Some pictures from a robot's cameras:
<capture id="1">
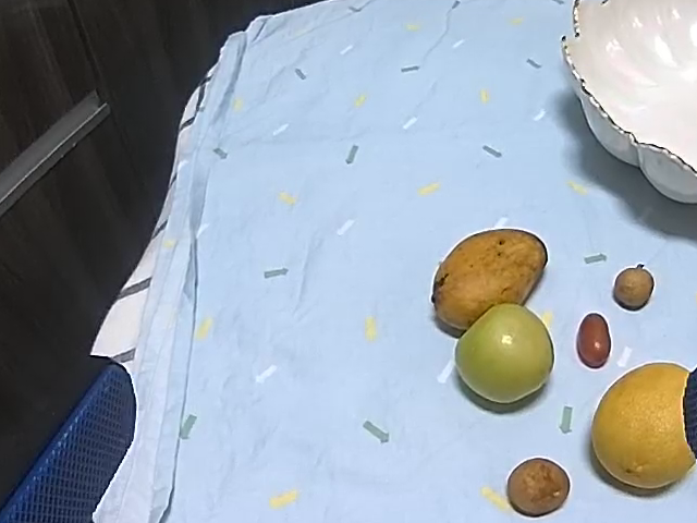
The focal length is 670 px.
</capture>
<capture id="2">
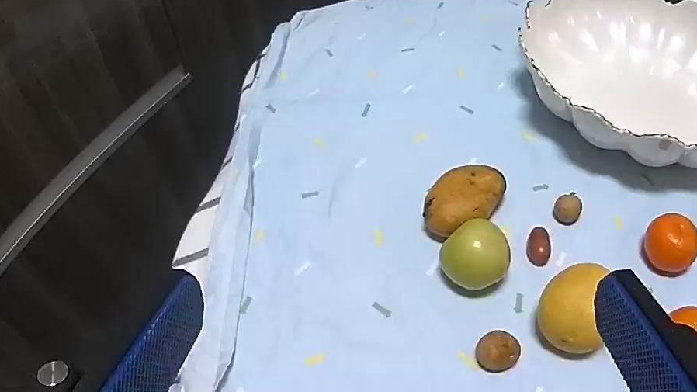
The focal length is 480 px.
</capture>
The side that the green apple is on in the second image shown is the right.
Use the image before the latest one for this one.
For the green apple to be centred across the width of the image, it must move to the left.
